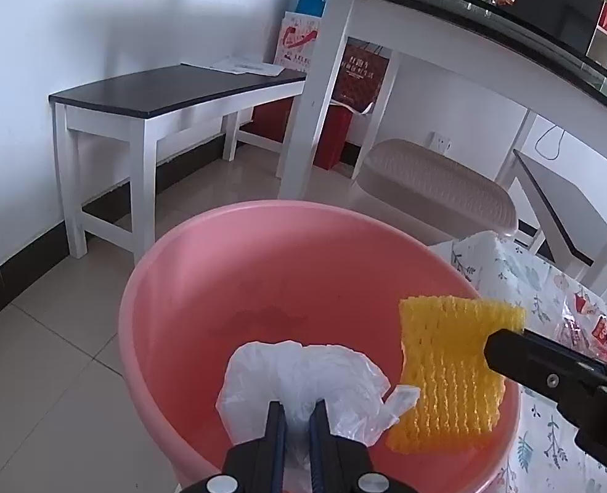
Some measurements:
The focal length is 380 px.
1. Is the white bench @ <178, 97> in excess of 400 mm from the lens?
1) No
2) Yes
2) Yes
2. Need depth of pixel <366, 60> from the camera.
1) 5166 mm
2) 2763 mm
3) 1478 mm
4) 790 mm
3) 1478 mm
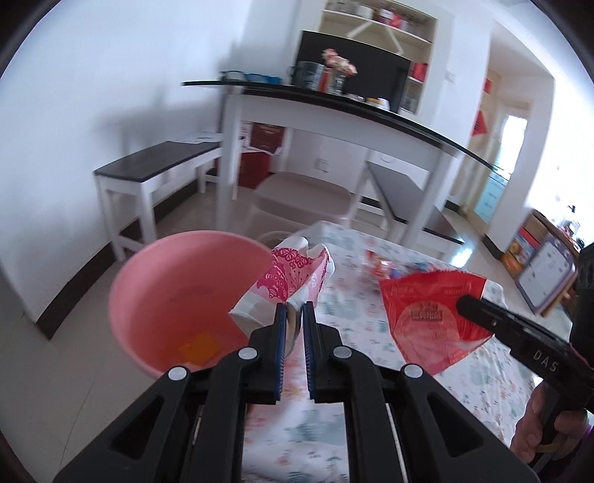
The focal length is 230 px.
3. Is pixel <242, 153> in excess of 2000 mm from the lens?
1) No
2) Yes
1) No
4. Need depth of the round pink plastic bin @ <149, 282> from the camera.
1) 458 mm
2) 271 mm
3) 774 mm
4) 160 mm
2) 271 mm
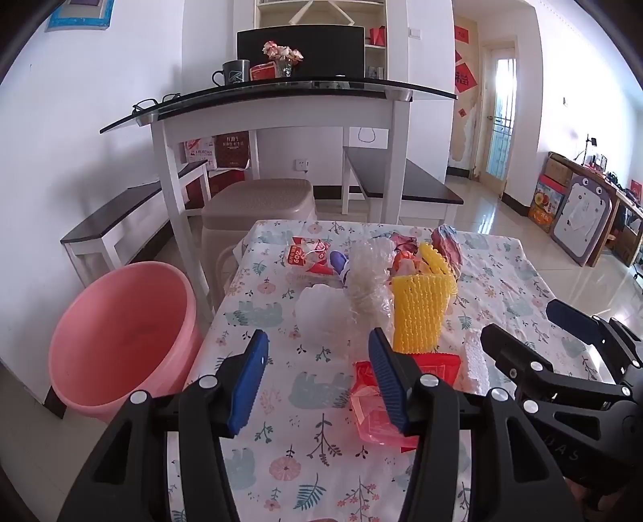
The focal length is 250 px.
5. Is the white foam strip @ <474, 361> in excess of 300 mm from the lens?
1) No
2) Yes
1) No
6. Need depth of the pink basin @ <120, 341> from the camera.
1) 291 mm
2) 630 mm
1) 291 mm
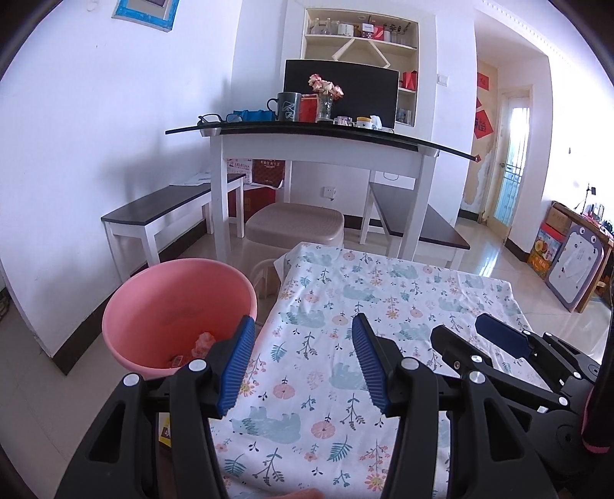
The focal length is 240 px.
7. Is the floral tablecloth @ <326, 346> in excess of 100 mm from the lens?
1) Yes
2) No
1) Yes
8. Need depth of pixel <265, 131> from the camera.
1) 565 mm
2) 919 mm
1) 565 mm
